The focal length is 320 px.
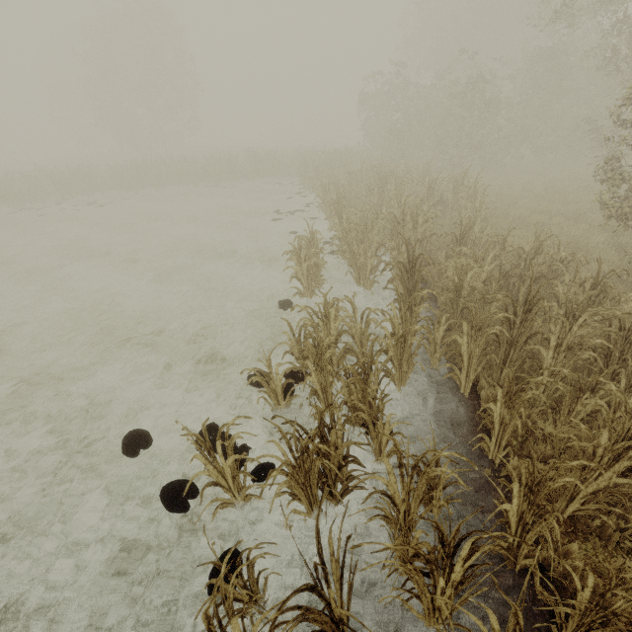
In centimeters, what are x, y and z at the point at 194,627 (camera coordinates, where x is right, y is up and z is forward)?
(-125, -320, 325)

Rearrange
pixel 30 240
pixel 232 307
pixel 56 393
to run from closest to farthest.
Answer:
pixel 56 393
pixel 232 307
pixel 30 240

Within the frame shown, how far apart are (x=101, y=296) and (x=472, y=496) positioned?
11.0 meters

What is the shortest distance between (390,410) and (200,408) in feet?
11.3

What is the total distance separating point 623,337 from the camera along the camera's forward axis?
407cm

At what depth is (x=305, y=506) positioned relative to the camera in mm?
3617

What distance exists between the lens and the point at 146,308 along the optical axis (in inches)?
363

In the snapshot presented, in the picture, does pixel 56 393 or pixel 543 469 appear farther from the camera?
pixel 56 393

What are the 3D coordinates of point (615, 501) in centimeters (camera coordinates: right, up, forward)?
(311, -192, 328)

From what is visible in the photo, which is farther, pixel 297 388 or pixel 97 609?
pixel 297 388

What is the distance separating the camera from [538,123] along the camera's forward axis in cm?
1838

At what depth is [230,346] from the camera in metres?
7.44

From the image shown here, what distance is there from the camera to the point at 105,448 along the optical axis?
17.3ft

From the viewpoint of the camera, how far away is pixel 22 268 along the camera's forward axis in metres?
12.3

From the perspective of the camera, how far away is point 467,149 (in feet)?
59.8

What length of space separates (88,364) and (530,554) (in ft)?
27.7

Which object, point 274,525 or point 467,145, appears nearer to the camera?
point 274,525

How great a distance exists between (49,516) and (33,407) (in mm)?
2763

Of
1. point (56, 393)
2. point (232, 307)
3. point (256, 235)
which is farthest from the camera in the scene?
point (256, 235)

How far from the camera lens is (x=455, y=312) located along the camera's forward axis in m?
6.09

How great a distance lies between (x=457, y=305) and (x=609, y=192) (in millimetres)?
5220
